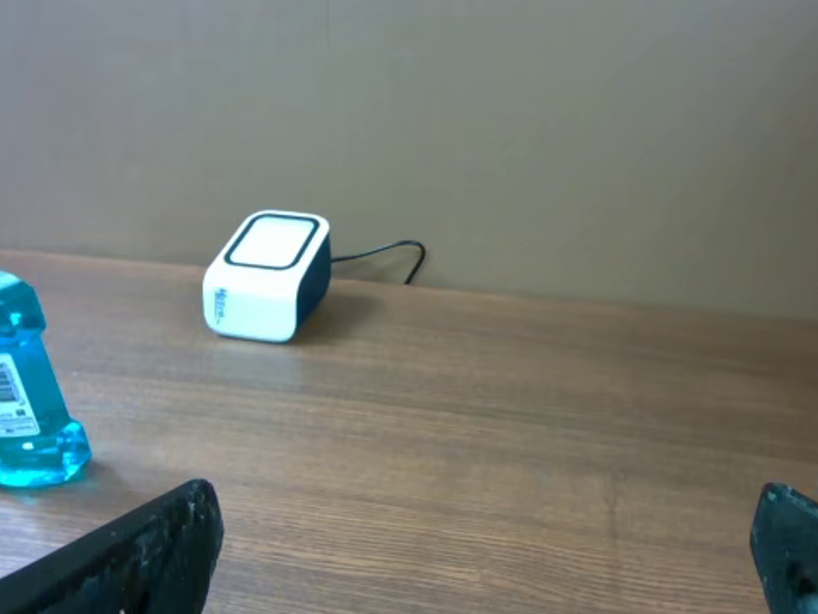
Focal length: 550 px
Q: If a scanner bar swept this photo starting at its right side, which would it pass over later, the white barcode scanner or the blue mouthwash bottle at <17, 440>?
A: the blue mouthwash bottle
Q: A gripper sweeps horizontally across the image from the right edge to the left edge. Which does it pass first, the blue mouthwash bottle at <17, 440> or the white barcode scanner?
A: the white barcode scanner
